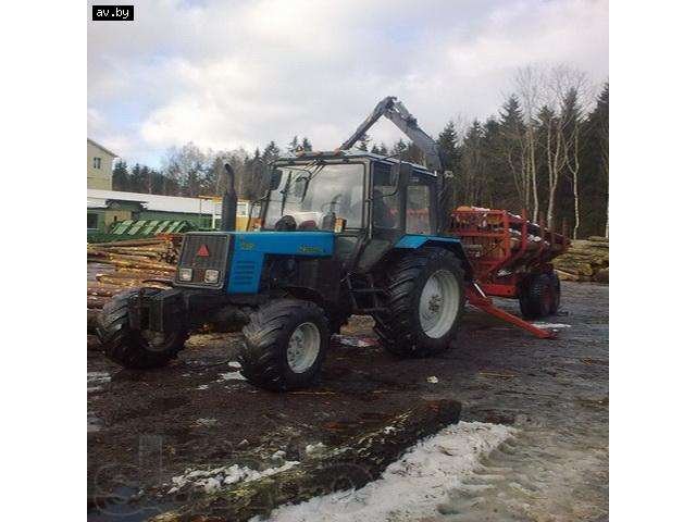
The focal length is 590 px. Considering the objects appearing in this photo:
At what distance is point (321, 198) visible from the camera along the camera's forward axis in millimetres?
4941

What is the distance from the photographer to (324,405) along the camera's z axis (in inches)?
150

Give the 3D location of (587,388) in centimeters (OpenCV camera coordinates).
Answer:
(170, 91, 420)

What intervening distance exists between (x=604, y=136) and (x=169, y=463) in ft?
8.90

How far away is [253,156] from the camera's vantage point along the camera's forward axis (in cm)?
425

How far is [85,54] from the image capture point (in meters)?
2.91

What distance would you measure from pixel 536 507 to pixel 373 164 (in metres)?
3.03

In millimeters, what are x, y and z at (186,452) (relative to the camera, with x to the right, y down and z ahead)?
(-808, 960, 2967)

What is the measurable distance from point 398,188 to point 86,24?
2.69 metres

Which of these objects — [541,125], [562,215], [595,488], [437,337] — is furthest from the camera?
[437,337]

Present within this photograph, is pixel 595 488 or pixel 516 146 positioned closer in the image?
pixel 595 488

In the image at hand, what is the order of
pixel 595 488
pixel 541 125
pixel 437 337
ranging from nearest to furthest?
pixel 595 488, pixel 541 125, pixel 437 337

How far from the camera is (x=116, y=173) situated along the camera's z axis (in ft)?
10.5

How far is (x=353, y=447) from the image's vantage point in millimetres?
2764

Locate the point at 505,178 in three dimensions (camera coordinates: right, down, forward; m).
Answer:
(1.25, -0.65, 4.72)

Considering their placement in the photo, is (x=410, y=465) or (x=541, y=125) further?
(x=541, y=125)

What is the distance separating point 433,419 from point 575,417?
3.28ft

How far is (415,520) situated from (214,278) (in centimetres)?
222

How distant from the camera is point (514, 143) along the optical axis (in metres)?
3.94

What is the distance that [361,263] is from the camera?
4895 mm

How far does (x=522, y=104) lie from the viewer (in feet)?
12.0

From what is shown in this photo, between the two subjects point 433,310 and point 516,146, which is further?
point 433,310

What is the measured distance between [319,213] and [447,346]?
67.0 inches
